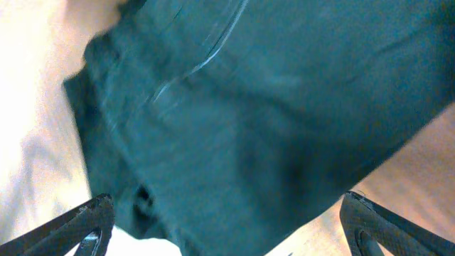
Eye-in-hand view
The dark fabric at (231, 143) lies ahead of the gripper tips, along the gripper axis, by 3.0 inches.
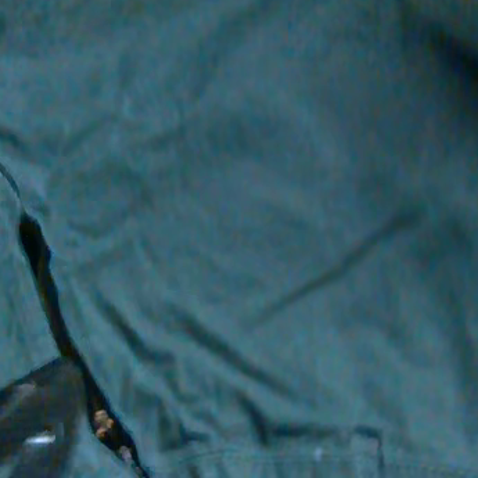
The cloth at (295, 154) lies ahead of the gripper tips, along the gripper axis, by 4.3 inches.
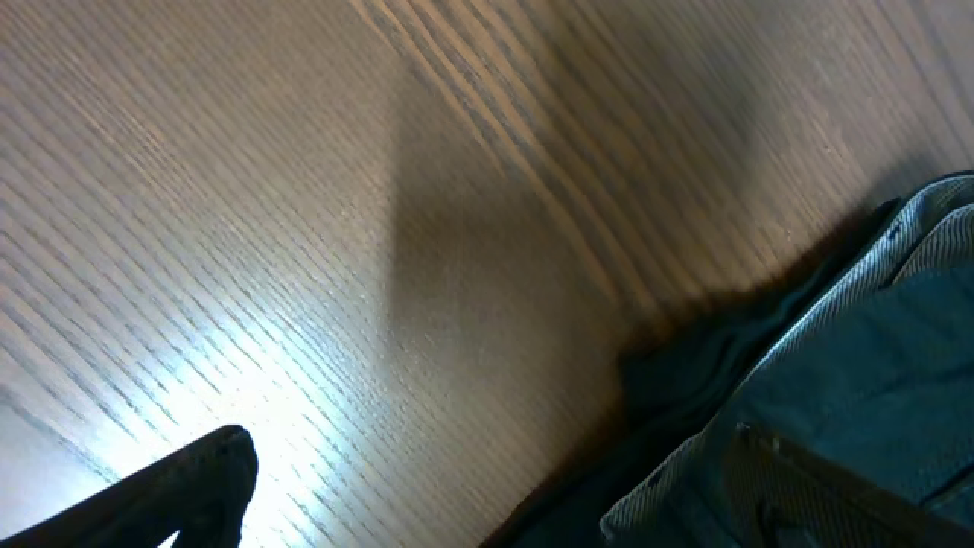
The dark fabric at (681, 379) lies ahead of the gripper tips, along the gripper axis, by 4.4 inches.
